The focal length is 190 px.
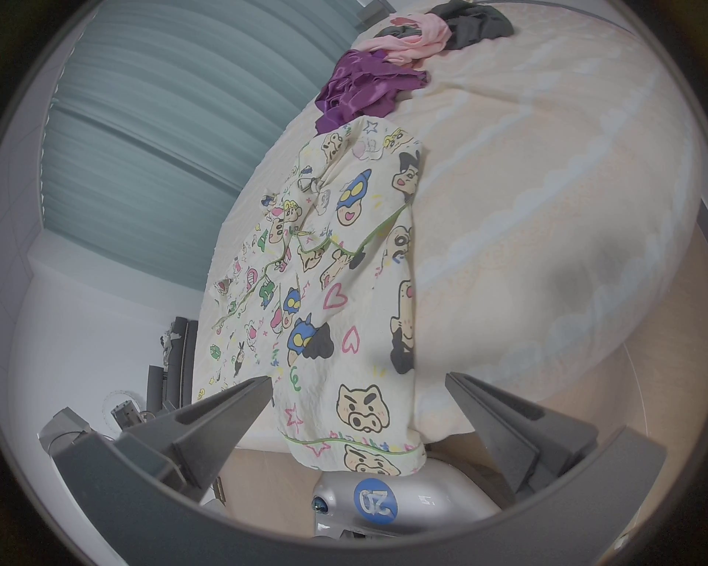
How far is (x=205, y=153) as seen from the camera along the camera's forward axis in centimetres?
105.7

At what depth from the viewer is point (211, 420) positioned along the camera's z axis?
4.6cm

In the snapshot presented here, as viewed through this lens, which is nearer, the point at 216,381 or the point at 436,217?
the point at 436,217

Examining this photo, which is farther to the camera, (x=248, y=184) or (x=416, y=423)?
(x=248, y=184)

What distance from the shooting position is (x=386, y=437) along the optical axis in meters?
0.112

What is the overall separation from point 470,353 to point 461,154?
16.0 cm

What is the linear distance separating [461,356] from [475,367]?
0.034 feet

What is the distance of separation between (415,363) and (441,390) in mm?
24

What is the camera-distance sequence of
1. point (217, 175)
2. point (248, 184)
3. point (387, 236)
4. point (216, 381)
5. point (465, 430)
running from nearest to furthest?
1. point (465, 430)
2. point (387, 236)
3. point (216, 381)
4. point (248, 184)
5. point (217, 175)

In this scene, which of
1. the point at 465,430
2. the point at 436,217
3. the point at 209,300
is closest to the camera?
the point at 465,430

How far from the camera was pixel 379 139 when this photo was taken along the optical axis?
0.217 metres

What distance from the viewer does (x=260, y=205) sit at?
37.2cm

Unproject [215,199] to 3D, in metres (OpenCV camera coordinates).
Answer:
(-1.207, -0.740, 1.372)

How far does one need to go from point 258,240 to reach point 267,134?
1.357 metres

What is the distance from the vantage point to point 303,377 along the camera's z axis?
0.560 feet

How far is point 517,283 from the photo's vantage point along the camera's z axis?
0.290ft

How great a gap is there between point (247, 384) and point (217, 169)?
1803 millimetres

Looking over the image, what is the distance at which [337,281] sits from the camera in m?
0.178

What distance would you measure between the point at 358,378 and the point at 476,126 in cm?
24.8

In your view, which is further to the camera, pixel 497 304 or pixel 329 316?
pixel 329 316

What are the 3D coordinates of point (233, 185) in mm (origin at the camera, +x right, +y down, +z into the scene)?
(-1013, -829, 1341)

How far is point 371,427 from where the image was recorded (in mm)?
120

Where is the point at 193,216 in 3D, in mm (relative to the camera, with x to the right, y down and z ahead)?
(-1489, -623, 1400)
